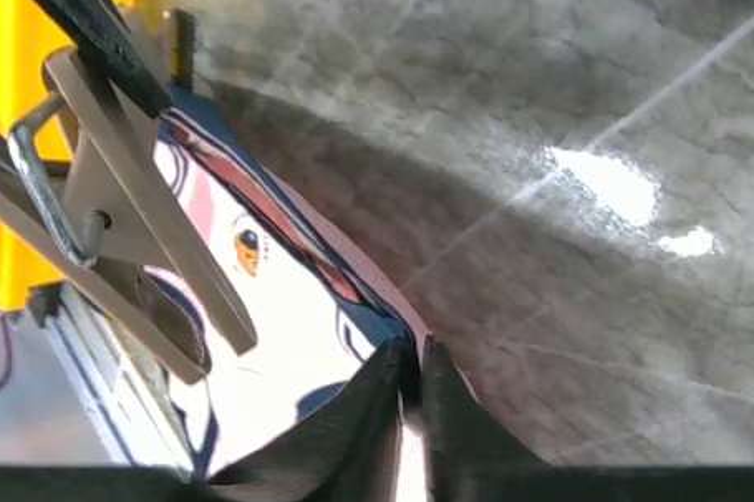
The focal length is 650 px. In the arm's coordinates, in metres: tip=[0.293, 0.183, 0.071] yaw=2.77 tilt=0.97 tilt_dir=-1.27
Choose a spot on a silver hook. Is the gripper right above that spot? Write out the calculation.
Silver hook: pixel (78, 246)
Spot straight below the gripper: (556, 310)
Error right in the picture: about 0.003 m
Error up in the picture: about 0.032 m
Picture right, in the arm's axes = (cos(yaw), sin(yaw)) = (cos(2.77), sin(2.77)) = (-0.932, 0.363)
Picture up, in the arm's axes = (-sin(yaw), cos(yaw)) = (-0.363, -0.932)
Move = error right * picture right + error up * picture up = 0.003 * (-0.932, 0.363) + 0.032 * (-0.363, -0.932) = (-0.014, -0.029) m
New position = tip + move = (0.293, 0.183) + (-0.014, -0.029) = (0.279, 0.154) m
Distance to move = sqrt((-0.014)^2 + (-0.029)^2) = 0.032 m
Lined up (within 0.02 m)? 0.032 >= 0.02, so no
